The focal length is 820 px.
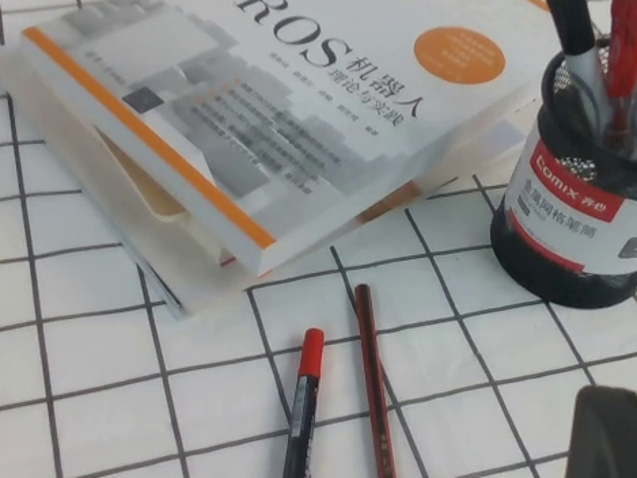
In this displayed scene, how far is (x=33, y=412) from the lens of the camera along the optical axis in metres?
0.344

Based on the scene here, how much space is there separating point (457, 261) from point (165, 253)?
0.483 ft

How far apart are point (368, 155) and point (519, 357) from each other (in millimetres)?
121

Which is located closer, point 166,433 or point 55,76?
point 166,433

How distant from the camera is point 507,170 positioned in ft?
1.542

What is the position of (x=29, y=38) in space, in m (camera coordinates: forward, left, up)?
(0.427, 0.146, 0.101)

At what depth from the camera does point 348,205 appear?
1.268 ft

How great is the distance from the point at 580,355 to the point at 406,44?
19.5 cm

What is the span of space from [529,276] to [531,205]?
0.039m

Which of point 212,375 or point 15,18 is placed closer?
point 212,375

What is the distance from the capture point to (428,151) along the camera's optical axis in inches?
16.36

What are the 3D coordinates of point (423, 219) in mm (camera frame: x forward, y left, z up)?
(438, -56, 10)

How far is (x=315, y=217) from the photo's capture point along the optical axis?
1.219 feet

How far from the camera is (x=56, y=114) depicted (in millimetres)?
451

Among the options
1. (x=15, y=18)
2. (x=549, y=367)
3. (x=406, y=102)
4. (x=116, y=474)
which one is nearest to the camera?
(x=116, y=474)

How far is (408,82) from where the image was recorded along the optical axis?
1.449ft

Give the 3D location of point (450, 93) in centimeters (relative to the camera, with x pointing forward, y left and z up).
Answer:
(44.0, -7.0, 7.7)

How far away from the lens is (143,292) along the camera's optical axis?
15.32 inches

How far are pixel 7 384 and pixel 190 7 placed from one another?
0.228 meters

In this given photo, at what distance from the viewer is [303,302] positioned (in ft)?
1.295

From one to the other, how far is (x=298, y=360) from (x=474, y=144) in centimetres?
17.8

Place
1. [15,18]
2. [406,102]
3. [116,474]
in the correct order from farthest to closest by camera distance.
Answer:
[15,18]
[406,102]
[116,474]

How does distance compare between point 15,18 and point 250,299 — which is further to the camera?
point 15,18
